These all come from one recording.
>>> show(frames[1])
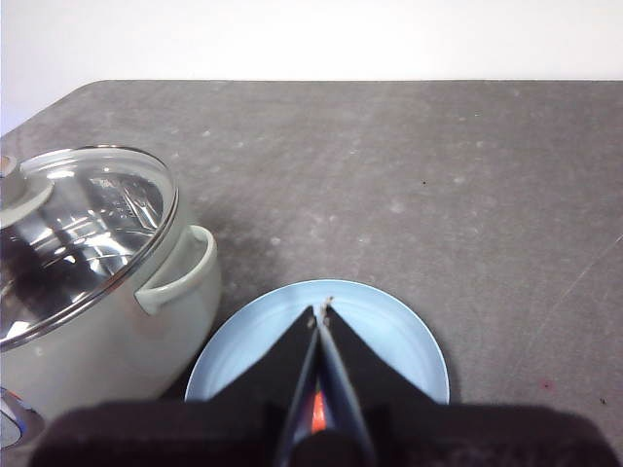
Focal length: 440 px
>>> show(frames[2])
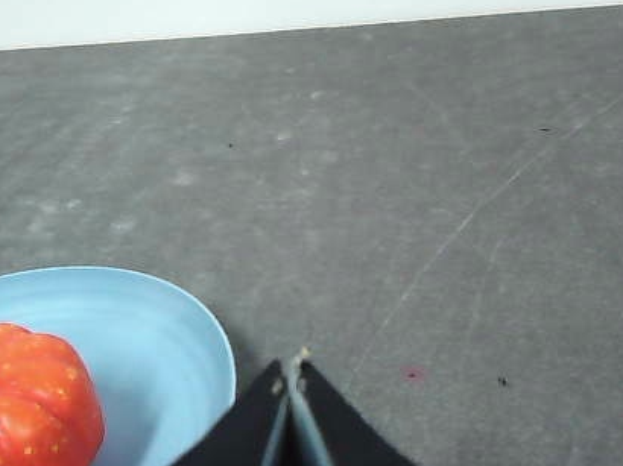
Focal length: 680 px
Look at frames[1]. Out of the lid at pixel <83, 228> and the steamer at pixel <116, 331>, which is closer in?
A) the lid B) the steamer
B

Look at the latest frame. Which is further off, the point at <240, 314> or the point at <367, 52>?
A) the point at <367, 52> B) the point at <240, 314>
A

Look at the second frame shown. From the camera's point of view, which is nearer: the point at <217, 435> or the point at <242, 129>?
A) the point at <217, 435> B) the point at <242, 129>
A

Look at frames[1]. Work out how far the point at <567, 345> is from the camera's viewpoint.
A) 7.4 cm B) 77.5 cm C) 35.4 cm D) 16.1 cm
C

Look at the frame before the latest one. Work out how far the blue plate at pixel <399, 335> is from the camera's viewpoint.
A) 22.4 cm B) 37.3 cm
B

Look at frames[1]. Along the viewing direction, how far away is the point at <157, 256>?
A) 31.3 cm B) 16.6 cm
A

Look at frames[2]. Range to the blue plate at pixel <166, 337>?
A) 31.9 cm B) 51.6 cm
A

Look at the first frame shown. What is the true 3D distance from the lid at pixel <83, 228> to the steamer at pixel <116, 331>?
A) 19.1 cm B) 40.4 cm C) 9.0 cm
A

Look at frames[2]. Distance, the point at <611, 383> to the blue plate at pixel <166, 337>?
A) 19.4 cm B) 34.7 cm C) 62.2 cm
A

